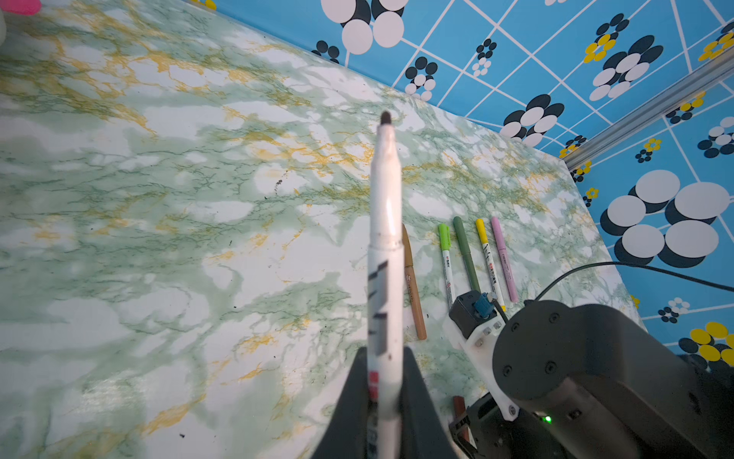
Need depth of the spot at <598, 181> from the camera. Use centimetres. 73.7 centimeters
Taking 51 centimeters as the threshold, is the spot at <581, 139> beyond it from the camera? yep
how far apart the spot at <581, 139> and the spot at <598, 181>
Use centimetres. 12.4 centimeters
Find the distance between the spot at <508, 50> and the camera. Use centimetres. 51.2 centimeters
Work out how far the spot at <570, 24> is from the camera's viewpoint. Use centimetres. 48.3 centimeters
